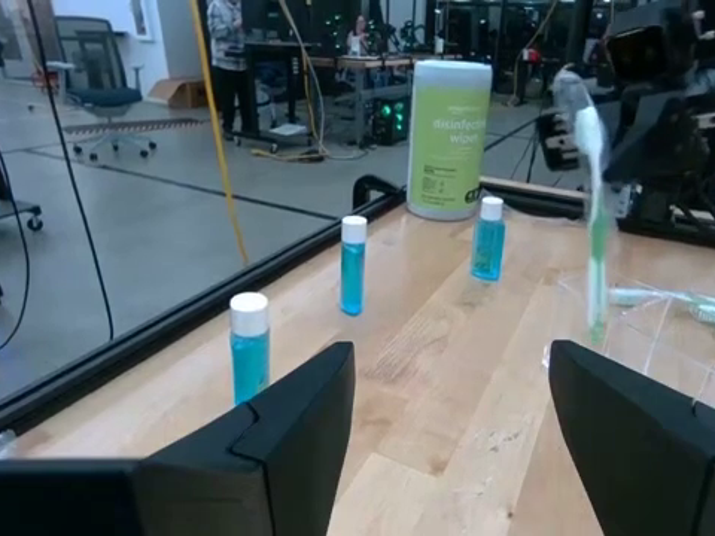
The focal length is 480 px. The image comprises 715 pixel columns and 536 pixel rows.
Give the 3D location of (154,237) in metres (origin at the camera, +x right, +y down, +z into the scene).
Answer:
(-1.143, -0.172, 2.852)

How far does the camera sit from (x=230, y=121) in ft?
15.970

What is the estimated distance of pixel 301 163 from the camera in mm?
4348

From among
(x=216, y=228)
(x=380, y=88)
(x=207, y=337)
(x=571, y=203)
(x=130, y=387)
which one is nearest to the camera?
(x=130, y=387)

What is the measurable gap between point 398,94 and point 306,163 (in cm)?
145.3

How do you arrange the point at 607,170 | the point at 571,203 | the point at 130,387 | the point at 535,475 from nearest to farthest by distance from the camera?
the point at 535,475, the point at 607,170, the point at 130,387, the point at 571,203

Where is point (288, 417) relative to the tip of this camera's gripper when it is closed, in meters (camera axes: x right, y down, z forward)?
(-0.031, 0.001, -0.037)

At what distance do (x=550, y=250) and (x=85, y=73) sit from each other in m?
4.870

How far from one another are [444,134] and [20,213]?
318.4cm

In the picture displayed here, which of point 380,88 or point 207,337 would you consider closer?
point 207,337

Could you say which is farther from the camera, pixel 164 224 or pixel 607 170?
pixel 164 224

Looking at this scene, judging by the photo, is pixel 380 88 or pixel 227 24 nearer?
pixel 227 24

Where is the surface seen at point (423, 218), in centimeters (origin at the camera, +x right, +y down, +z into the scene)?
(10.1, -7.5, 71.9)

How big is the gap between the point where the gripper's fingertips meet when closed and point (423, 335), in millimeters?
340

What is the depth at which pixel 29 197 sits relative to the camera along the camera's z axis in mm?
3433

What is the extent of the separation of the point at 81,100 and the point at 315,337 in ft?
15.484

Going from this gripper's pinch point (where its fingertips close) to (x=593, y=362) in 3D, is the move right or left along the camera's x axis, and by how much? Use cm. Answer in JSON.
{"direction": "right", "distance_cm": 2.4}

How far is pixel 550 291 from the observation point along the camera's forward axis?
0.518 m

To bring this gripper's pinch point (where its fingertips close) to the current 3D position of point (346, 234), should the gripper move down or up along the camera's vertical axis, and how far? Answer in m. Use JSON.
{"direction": "up", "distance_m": 0.051}

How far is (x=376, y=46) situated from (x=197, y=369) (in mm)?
4837

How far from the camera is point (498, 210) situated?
50.6 centimetres

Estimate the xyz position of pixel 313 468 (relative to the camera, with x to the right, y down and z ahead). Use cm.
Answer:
(-0.7, 3.1, 7.6)

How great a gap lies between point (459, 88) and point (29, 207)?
10.340ft

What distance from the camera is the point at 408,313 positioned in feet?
1.570

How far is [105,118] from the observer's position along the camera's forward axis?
500.3cm

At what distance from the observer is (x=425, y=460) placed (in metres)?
0.314

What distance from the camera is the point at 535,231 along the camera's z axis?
67.2 cm
